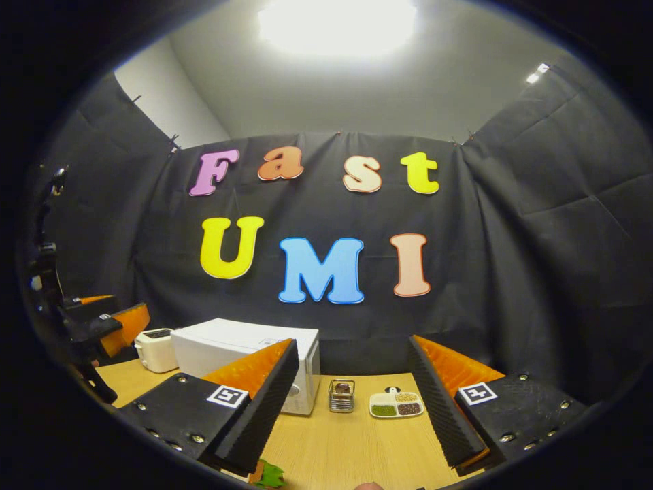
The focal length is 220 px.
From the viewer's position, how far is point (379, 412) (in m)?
0.428

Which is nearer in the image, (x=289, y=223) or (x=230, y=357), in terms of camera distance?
(x=230, y=357)

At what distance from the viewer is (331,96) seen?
1.923 meters

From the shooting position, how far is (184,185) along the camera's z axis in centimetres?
102.9

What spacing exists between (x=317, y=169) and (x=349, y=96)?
1733 millimetres

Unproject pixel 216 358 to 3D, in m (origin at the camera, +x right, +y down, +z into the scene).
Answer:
(-0.301, 0.331, 0.452)

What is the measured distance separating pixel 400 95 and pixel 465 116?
0.875 metres

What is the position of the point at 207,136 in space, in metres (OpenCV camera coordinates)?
(-1.558, -1.542, 2.146)

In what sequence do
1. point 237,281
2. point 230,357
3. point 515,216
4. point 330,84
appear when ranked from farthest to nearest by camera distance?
point 330,84, point 237,281, point 515,216, point 230,357

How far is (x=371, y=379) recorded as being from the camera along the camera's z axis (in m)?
0.683

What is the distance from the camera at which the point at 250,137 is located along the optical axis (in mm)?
1122

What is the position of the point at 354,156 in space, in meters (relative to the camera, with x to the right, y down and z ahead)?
(0.132, -0.517, 1.039)

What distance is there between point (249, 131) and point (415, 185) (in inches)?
98.41

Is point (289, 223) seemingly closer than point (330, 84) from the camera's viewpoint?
Yes

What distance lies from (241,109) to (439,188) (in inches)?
97.44

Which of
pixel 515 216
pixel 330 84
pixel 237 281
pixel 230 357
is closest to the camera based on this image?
pixel 230 357

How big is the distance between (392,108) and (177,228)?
2531 millimetres

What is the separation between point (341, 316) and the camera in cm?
82.0

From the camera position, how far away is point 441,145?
1050 millimetres

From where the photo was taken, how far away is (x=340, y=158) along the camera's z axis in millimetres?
1040

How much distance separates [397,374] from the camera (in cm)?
70.2

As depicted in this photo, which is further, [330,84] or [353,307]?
[330,84]

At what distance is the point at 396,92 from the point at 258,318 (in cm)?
261.5
